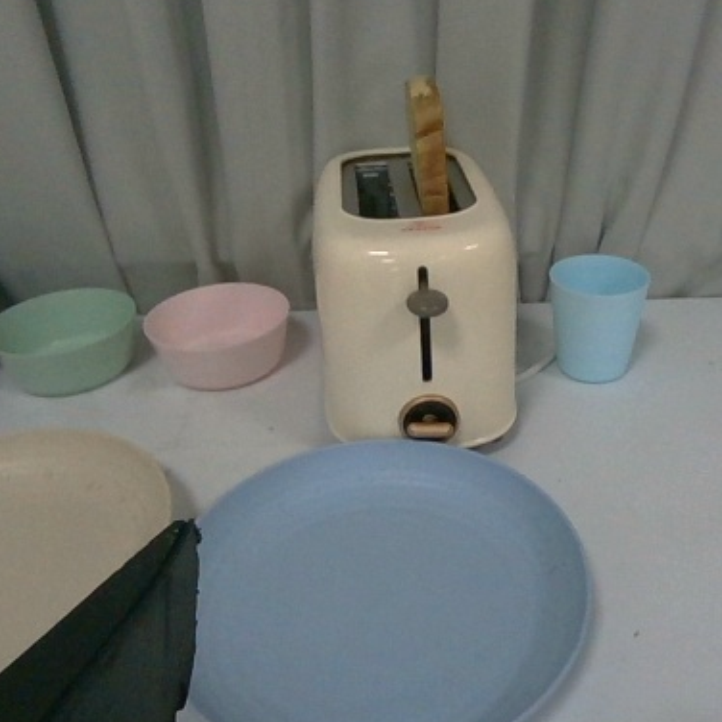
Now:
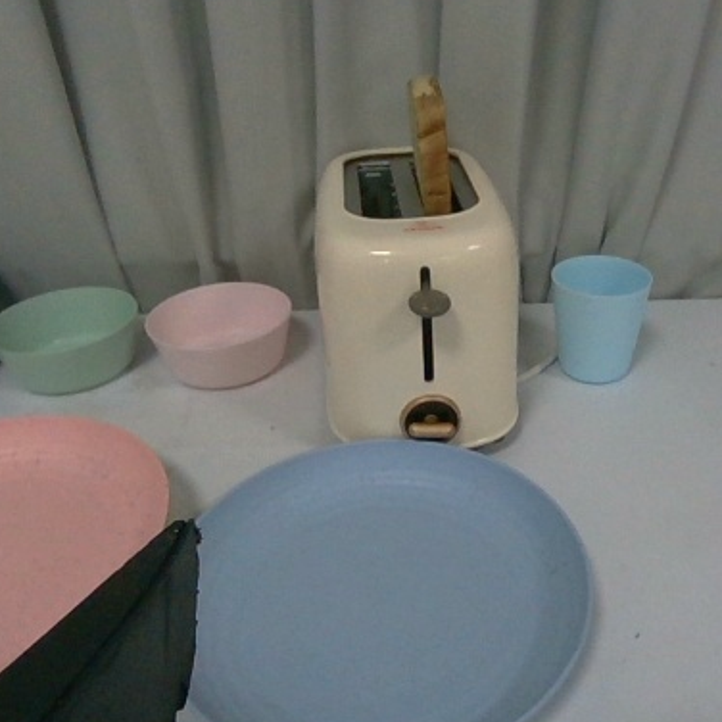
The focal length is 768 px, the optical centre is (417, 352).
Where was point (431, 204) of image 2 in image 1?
[428, 204]
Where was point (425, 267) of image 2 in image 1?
[422, 267]
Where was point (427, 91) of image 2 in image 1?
[424, 91]
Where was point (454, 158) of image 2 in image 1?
[451, 158]
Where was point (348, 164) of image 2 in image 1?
[346, 164]
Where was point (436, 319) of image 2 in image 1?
[434, 319]
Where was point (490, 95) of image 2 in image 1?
[487, 94]
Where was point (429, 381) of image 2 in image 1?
[427, 381]
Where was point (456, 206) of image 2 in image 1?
[453, 206]
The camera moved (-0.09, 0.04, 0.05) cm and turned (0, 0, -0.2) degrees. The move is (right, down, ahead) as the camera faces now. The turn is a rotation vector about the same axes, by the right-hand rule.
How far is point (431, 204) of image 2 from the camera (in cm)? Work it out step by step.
Same point in image 1: (428, 204)
Lens distortion: small
Corrected for the turn = (428, 204) rotated by (0, 0, 0.2) degrees = (429, 204)
Shift in x = 429 - 431 = -2 px, too small to triangulate
Depth ~ 52.3 cm
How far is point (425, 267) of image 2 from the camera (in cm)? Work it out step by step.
Same point in image 1: (422, 267)
Lens distortion: small
Corrected for the turn = (422, 267) rotated by (0, 0, 0.2) degrees = (422, 267)
Shift in x = 422 - 425 = -3 px, too small to triangulate
Depth ~ 46.1 cm
